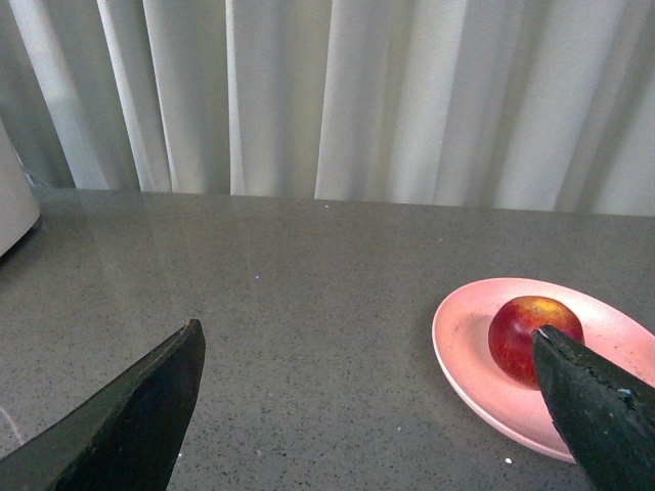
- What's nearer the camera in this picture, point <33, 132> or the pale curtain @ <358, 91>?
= pale curtain @ <358, 91>
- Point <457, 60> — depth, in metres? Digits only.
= 0.581
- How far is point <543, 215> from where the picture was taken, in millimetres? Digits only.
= 691
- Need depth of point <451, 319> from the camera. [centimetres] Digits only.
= 44.3
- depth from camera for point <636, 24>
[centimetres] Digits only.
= 56.1
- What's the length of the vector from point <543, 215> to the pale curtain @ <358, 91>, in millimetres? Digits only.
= 375
